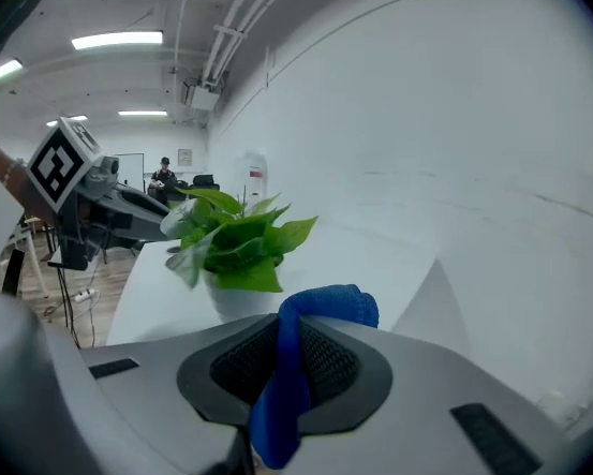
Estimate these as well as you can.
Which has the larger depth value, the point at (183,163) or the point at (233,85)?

point at (183,163)

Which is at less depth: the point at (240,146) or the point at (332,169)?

point at (332,169)

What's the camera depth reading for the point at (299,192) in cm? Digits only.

127

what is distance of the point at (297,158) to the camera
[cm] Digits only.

123

